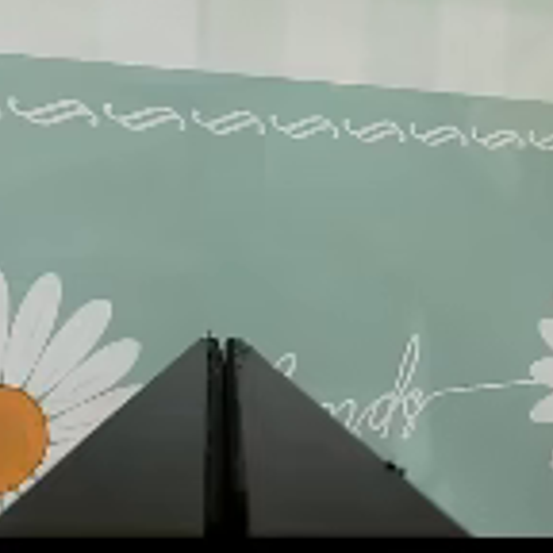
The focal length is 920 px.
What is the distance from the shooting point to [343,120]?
37.5 cm

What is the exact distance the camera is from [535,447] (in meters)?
0.45

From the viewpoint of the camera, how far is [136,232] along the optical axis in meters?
0.33

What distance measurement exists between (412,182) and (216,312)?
0.11 metres

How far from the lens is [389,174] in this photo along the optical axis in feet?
1.28

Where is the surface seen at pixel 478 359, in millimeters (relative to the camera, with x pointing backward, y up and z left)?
(-424, -37, -91)

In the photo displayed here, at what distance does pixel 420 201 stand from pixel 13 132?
0.18m

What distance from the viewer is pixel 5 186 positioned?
1.008ft

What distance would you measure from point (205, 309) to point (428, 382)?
116mm

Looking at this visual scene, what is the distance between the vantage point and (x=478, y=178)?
0.41m

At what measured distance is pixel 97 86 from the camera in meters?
0.32

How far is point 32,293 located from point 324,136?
133 mm

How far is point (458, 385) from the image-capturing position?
41.9 centimetres

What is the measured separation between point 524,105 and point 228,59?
154mm

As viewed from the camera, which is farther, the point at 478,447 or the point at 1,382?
the point at 478,447

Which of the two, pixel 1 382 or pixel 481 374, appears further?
pixel 481 374

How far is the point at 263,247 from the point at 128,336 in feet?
0.21

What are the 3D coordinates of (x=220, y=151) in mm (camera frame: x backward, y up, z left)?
(-348, 47, 21)

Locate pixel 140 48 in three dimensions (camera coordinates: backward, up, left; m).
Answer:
(-0.327, 0.082, 0.049)

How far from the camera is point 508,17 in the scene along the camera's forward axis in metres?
0.42

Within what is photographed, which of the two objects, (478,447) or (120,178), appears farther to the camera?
(478,447)
